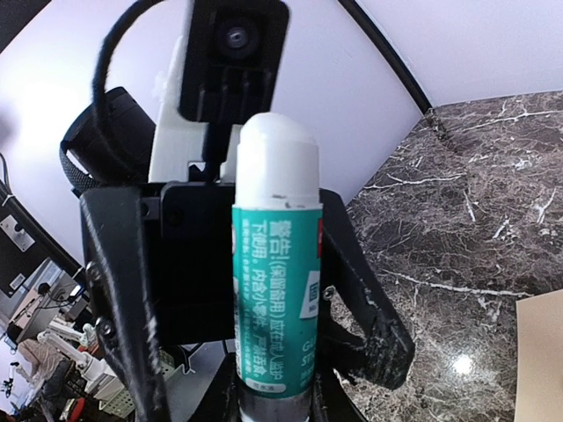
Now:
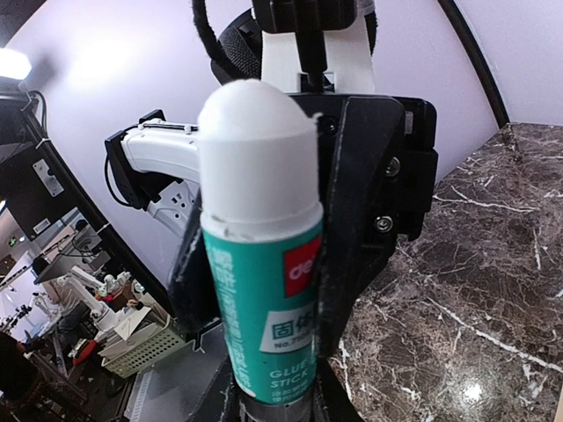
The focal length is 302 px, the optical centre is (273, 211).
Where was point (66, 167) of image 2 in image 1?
[33, 219]
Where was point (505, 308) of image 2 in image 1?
[451, 259]
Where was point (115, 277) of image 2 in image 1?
[93, 325]
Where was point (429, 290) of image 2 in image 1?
[383, 263]
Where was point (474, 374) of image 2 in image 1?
[437, 318]
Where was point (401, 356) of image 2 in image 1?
hidden
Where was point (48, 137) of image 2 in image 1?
[12, 193]
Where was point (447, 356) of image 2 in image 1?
[410, 311]
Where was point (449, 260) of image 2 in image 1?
[395, 235]
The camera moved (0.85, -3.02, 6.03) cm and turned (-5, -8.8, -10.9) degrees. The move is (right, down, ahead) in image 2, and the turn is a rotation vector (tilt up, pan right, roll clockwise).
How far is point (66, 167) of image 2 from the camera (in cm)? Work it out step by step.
Match in image 1: (33, 219)
Lens distortion: too large to triangulate
Depth ~ 57.6 cm
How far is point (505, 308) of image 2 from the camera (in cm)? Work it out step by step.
Match in image 1: (451, 259)
Lens distortion: too large to triangulate
Depth ~ 29.1 cm
